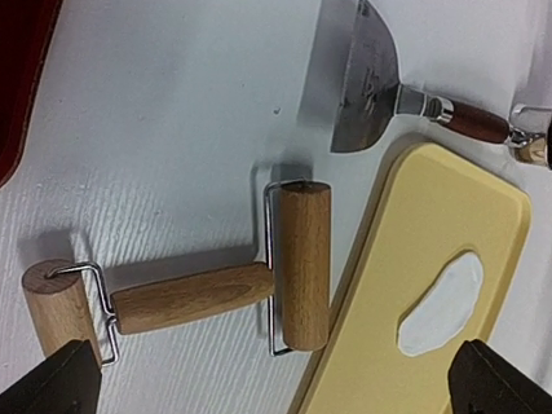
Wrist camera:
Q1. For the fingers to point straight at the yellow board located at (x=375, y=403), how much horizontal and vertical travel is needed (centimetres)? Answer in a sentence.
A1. Centering the claw on the yellow board means moving it 8.3 centimeters right and 26.1 centimeters down.

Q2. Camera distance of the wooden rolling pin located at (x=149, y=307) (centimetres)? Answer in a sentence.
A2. The depth at the wooden rolling pin located at (x=149, y=307) is 20.4 centimeters.

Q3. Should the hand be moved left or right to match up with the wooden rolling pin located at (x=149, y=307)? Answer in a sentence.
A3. Relative to my fingers, the wooden rolling pin located at (x=149, y=307) is on my left.

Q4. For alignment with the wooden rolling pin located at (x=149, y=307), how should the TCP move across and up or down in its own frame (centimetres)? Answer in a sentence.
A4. To center the wooden rolling pin located at (x=149, y=307) on the tool axis, the gripper moves 6.6 centimeters left and 7.5 centimeters down.

